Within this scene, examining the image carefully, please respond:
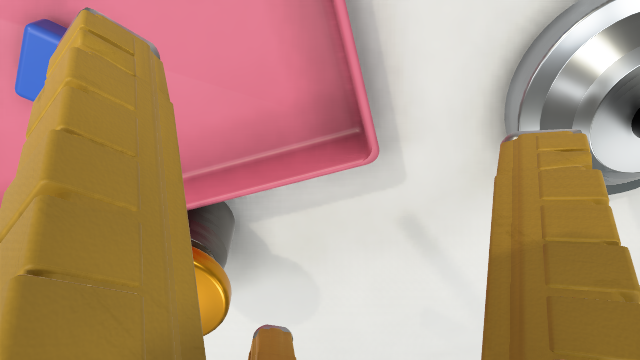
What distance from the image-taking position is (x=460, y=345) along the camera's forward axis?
437 mm

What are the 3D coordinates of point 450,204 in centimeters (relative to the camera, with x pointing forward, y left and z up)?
(34.5, -10.8, -2.0)

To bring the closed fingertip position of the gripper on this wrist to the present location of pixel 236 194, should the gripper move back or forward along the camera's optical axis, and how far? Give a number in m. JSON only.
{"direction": "forward", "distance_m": 0.146}

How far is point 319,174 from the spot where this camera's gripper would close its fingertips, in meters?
0.14

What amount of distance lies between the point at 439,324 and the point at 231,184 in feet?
0.87

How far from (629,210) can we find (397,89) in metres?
0.23

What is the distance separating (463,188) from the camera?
33.7 centimetres

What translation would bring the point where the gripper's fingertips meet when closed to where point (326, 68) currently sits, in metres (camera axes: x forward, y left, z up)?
(0.145, -0.007, 0.081)

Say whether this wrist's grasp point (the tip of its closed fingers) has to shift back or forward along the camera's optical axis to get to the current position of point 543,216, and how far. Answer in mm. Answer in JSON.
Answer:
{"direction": "back", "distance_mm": 47}

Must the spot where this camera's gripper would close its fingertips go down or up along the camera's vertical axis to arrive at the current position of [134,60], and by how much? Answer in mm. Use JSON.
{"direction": "up", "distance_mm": 33}

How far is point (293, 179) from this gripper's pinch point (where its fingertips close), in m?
0.14

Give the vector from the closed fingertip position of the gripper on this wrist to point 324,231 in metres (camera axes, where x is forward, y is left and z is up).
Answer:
(0.220, -0.006, -0.038)

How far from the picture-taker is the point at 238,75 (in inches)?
11.08

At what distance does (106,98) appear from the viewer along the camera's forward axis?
0.08 meters

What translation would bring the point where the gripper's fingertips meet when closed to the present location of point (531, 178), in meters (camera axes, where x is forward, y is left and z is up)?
(-0.034, -0.054, 0.007)

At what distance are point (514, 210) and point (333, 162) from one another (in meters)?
0.19

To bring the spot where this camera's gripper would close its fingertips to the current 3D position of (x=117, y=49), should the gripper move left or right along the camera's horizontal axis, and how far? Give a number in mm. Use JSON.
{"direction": "left", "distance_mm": 42}

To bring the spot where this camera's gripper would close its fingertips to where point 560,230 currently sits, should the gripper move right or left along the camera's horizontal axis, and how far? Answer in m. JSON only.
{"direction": "right", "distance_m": 0.051}

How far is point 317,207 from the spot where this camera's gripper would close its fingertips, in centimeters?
20.8

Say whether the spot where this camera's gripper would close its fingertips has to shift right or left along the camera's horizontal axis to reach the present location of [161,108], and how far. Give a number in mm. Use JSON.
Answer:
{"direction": "left", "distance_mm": 32}
